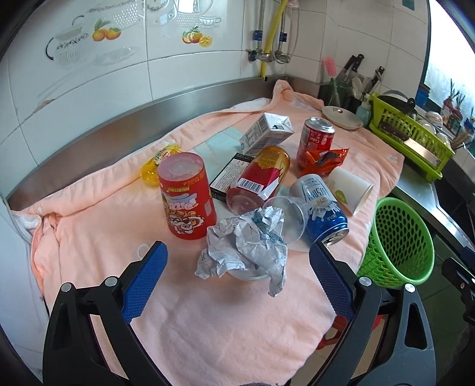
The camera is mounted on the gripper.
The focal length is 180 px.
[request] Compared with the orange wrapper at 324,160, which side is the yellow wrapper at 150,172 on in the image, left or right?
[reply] left
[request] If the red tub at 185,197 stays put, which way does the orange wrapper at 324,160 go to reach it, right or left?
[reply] left
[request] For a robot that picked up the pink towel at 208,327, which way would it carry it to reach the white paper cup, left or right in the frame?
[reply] right
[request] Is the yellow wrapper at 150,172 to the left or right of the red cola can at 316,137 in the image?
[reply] left
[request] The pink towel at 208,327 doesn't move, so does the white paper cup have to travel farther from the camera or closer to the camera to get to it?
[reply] closer
